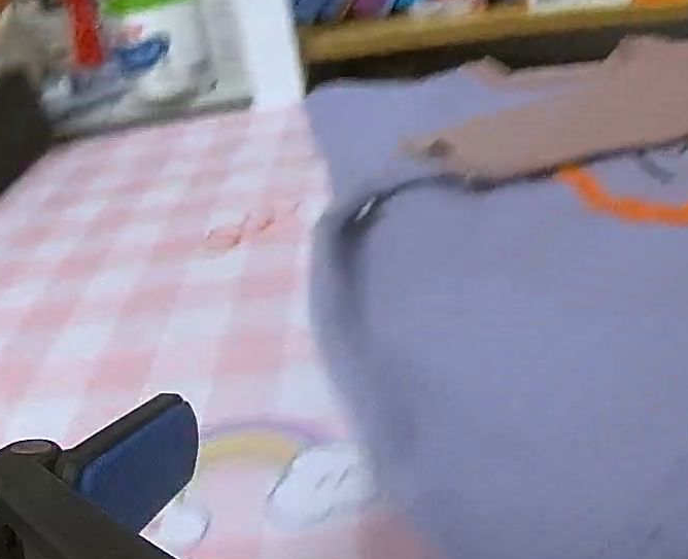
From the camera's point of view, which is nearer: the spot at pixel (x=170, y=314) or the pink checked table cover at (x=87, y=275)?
the spot at pixel (x=170, y=314)
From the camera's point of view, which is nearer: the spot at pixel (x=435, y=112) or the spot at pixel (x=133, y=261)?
the spot at pixel (x=133, y=261)
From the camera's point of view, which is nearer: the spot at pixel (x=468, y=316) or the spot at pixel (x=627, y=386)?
the spot at pixel (x=627, y=386)
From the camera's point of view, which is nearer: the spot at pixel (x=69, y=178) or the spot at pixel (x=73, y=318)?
the spot at pixel (x=73, y=318)
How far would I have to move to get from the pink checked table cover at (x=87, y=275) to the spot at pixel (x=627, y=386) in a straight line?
10.5 in
